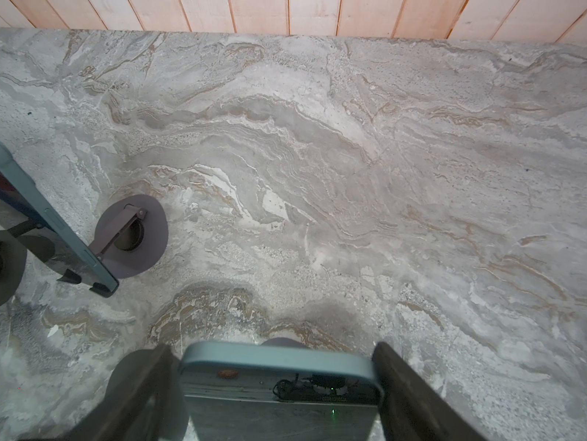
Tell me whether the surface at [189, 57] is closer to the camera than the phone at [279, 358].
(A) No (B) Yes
(A)
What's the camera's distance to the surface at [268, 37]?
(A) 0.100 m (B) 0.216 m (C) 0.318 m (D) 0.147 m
(C)
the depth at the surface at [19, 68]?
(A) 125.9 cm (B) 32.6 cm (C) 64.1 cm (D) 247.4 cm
(B)
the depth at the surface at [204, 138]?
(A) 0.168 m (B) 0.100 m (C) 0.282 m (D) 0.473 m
(C)
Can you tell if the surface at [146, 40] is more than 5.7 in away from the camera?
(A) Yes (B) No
(A)
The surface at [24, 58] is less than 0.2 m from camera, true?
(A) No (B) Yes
(A)
